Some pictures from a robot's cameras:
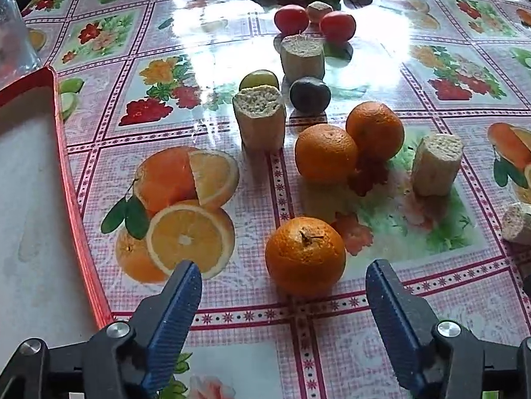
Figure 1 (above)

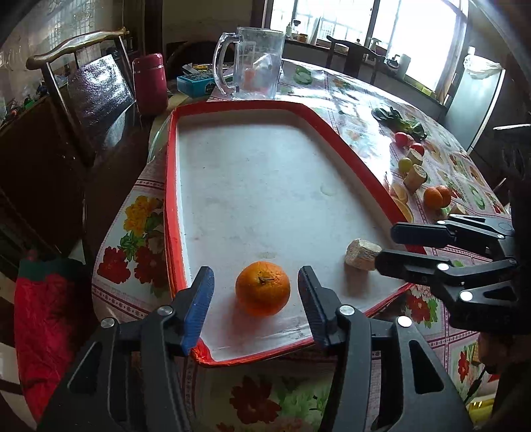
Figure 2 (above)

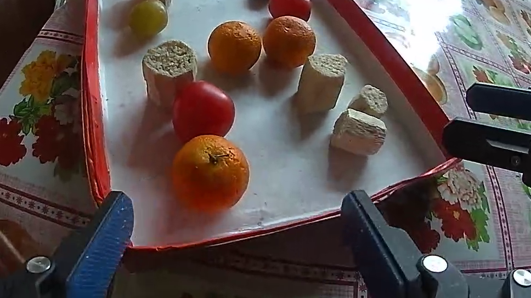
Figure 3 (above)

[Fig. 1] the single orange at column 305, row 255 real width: 1.3 inches
